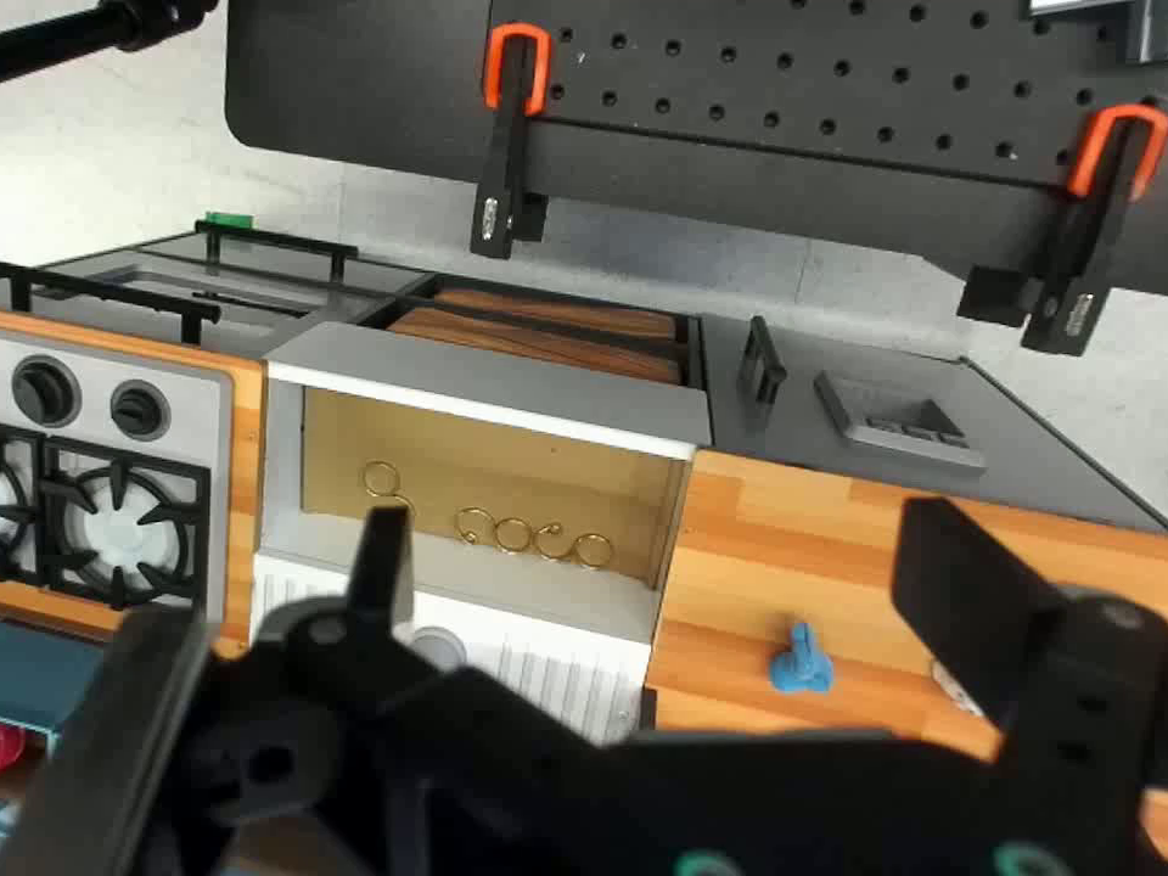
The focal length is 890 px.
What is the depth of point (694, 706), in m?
0.714
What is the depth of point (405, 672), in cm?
10.0
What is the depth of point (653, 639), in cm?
71.3
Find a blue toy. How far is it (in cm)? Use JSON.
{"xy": [801, 667], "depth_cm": 65.5}
